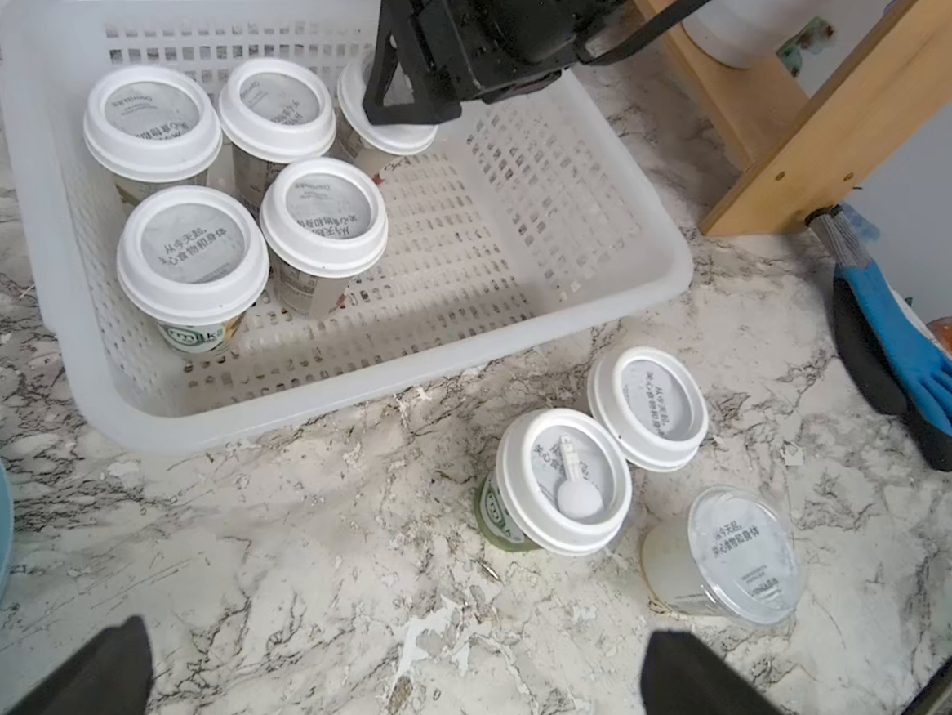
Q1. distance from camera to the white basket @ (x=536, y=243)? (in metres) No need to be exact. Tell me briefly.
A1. The white basket @ (x=536, y=243) sits 0.41 metres from the camera.

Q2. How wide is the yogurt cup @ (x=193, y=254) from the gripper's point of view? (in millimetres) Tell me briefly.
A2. The physical width of the yogurt cup @ (x=193, y=254) comes out to 65 millimetres.

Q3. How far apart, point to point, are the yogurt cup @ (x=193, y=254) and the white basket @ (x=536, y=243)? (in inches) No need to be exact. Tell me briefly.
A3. Going straight from the yogurt cup @ (x=193, y=254) to the white basket @ (x=536, y=243) covers 10 inches.

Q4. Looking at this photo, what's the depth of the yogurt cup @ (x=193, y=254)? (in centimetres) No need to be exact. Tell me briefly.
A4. Measured from the camera, the yogurt cup @ (x=193, y=254) is 26 centimetres away.

